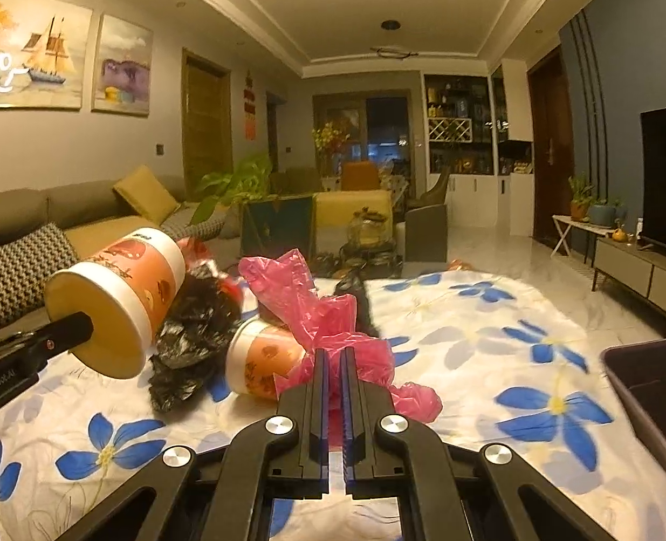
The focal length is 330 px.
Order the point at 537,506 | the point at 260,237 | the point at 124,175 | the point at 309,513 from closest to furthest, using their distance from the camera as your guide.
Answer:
the point at 537,506, the point at 309,513, the point at 260,237, the point at 124,175

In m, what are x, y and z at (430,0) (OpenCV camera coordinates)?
(0.969, -2.734, 2.433)

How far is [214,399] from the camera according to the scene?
0.271m

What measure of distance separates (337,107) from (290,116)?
77.7cm

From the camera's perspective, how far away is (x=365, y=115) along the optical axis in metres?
4.737

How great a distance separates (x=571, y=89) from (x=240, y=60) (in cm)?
372.0

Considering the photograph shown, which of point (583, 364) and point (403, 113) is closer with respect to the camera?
point (583, 364)

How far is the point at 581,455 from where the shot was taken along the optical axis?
0.150 metres

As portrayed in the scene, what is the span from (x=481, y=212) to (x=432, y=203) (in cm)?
145.0

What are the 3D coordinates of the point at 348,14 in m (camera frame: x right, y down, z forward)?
(0.167, -2.813, 2.864)

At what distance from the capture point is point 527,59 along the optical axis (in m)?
3.123

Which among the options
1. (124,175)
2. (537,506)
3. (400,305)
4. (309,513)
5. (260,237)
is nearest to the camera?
(537,506)

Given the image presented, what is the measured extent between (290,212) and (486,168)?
458.8cm

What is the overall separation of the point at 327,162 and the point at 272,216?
13.559ft

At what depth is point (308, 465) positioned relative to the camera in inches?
2.77

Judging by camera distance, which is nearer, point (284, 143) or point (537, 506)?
point (537, 506)

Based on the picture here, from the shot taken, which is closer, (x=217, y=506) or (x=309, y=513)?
(x=217, y=506)

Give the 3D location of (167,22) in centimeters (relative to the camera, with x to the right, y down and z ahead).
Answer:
(-142.4, -215.5, 202.5)

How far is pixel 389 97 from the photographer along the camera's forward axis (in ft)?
14.928

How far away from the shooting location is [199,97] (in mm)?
2823

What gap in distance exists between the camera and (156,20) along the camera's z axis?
1874mm

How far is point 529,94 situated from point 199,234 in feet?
13.953

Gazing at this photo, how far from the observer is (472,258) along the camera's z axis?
9.480ft
